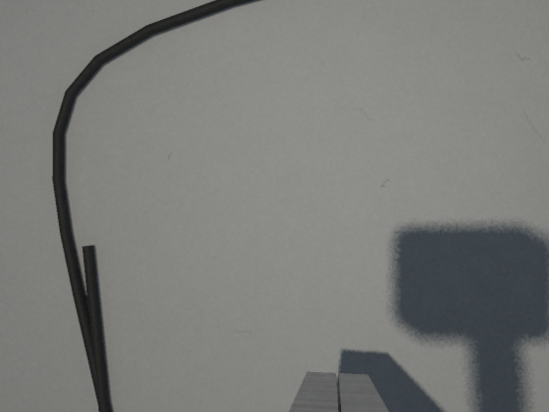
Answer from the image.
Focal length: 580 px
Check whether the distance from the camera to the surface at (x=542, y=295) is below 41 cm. Yes
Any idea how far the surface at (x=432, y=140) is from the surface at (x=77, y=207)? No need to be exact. 14 cm
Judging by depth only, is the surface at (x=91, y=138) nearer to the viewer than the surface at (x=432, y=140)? No
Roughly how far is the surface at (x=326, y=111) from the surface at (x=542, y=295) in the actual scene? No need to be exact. 9 cm
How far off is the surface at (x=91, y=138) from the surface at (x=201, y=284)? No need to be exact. 7 cm
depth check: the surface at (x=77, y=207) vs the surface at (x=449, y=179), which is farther The surface at (x=77, y=207)
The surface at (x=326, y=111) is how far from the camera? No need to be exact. 20 cm
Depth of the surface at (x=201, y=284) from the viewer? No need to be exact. 22 cm
